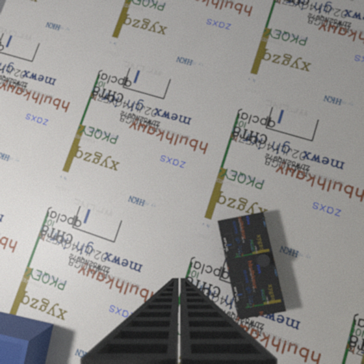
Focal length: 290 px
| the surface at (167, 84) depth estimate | 46 cm |
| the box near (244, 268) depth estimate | 39 cm |
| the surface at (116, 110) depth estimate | 47 cm |
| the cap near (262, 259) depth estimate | 38 cm |
